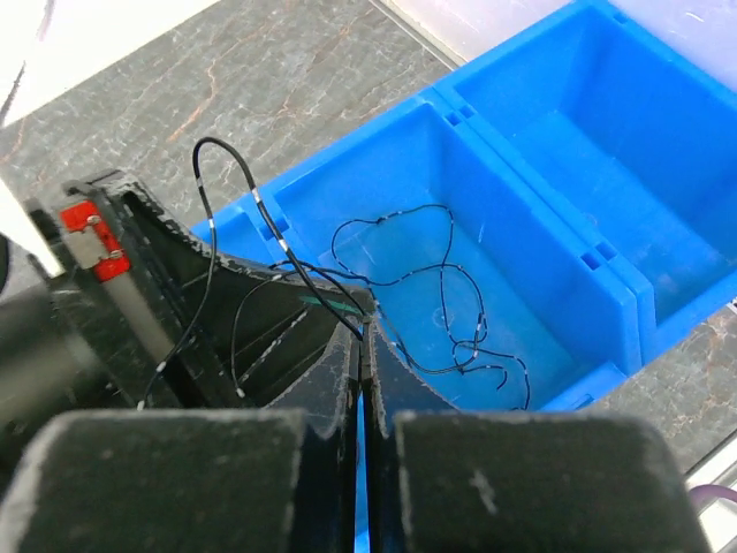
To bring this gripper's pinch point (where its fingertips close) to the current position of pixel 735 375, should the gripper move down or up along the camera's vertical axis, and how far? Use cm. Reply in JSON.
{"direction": "down", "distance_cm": 5.4}

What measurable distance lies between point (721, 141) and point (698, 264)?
0.102 metres

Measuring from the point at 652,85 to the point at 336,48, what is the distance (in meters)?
0.331

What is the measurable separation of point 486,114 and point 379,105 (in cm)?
13.9

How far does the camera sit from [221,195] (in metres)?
0.459

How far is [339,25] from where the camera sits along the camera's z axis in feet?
1.740

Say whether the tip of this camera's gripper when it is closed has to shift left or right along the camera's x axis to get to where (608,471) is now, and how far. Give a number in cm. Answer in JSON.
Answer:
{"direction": "right", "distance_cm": 1.9}

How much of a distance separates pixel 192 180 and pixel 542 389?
0.390m

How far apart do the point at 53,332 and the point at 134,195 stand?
0.140ft

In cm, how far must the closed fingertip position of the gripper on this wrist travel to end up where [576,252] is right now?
17.6

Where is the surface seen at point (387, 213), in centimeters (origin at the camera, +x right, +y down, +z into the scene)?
(1.9, -5.8, 41.6)

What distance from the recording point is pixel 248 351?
0.166m

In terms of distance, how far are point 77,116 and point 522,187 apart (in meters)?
0.527

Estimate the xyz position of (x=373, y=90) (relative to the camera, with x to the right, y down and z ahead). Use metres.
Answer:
(0.008, -0.201, 0.484)

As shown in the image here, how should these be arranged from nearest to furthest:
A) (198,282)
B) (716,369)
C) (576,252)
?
(198,282)
(576,252)
(716,369)

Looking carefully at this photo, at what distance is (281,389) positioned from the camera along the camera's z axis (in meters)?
0.176

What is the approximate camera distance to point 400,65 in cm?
49.3

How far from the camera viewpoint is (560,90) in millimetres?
400

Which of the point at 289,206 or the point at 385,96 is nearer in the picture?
the point at 289,206

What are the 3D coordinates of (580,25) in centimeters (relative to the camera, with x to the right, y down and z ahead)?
(16.7, -19.5, 34.6)

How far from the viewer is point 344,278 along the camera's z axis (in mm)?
394

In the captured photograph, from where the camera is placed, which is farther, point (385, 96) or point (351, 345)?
point (385, 96)

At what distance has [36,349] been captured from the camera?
117 mm

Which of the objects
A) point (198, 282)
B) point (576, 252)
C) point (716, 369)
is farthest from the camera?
point (716, 369)

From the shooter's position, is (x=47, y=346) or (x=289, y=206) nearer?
(x=47, y=346)

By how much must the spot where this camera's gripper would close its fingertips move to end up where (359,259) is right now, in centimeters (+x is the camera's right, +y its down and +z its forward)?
(-0.4, -3.4, 25.3)

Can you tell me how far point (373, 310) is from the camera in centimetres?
20.8
